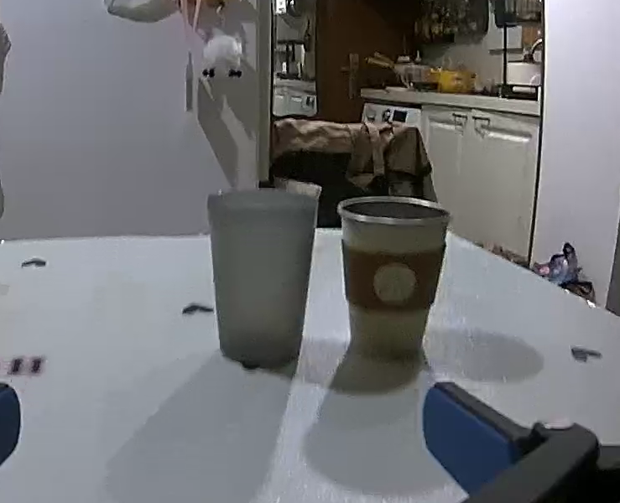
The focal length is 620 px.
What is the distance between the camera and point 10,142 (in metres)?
1.222

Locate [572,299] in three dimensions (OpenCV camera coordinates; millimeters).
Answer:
(263, 48, 585)

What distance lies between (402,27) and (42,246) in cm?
333.7

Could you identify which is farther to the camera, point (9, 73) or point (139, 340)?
point (9, 73)

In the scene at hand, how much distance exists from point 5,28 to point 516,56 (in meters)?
1.927

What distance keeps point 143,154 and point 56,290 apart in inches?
31.83

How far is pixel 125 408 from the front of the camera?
0.361 m

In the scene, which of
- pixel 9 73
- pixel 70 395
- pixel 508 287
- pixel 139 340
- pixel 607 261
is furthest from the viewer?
pixel 607 261

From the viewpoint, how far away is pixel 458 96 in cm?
256.5

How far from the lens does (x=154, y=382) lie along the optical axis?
1.303 ft

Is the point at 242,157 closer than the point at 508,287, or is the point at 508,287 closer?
the point at 508,287

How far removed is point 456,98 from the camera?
2.565 meters

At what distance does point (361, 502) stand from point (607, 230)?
5.569 ft

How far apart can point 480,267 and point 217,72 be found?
82.1 cm

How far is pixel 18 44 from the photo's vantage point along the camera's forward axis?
1175 mm

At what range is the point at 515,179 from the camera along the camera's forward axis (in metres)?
2.191

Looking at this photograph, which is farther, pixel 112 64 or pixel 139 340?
pixel 112 64

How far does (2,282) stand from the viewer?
562mm

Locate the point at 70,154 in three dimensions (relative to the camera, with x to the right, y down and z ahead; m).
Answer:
(-0.514, -0.209, 1.268)

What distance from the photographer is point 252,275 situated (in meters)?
0.424

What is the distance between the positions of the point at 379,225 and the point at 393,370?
0.333 ft

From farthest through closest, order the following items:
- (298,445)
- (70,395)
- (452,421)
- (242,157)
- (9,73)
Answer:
(242,157) > (9,73) > (70,395) > (298,445) > (452,421)

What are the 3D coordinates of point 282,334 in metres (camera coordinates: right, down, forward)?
(-0.019, 0.058, 0.437)
